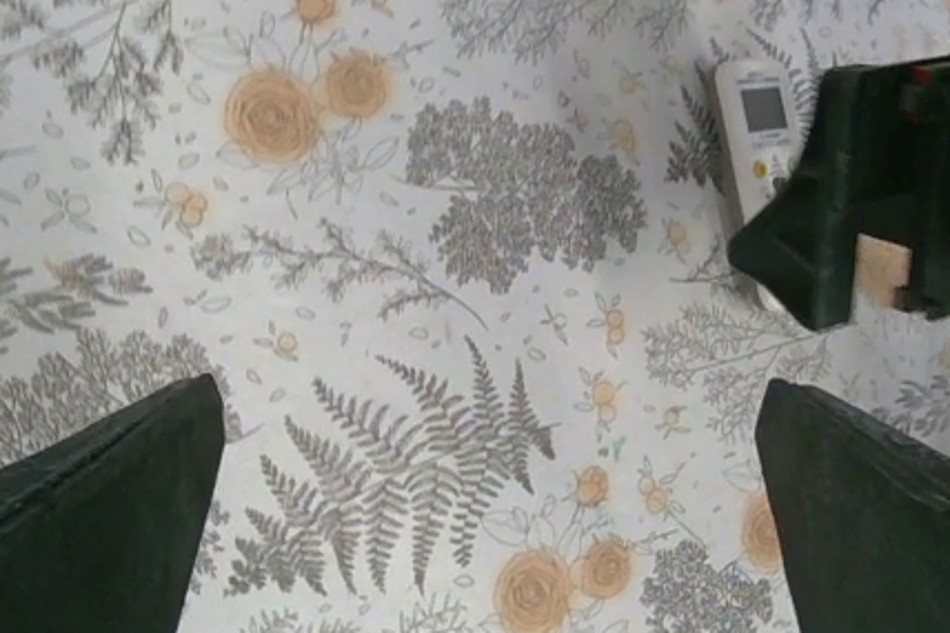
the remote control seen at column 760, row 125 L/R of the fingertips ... right
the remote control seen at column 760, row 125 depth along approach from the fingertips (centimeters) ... 30
